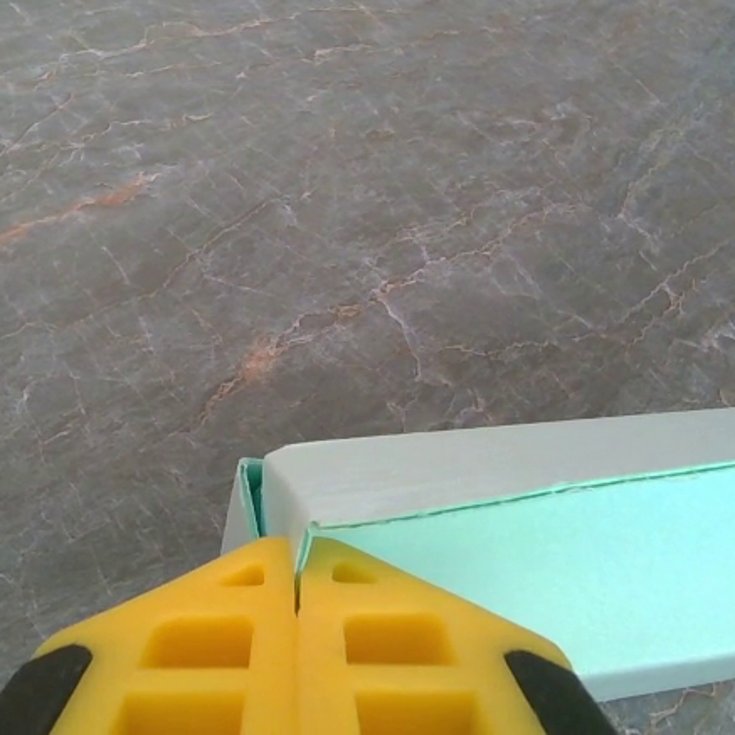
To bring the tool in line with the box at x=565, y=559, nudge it right.
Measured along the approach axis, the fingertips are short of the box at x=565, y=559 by 0.8 centimetres.
